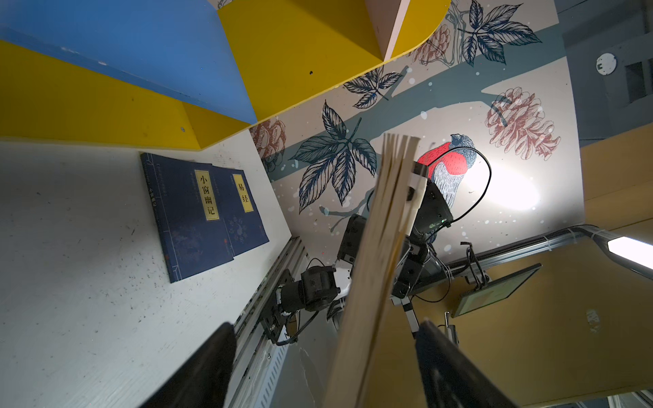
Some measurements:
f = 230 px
Where should a robot be, right or left of the blue board at (157, 44), to push it away from the side edge of the picture it's nearest? left
Would it be wrong to say the gripper is to the left of the navy book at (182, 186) in the wrist camera image? yes
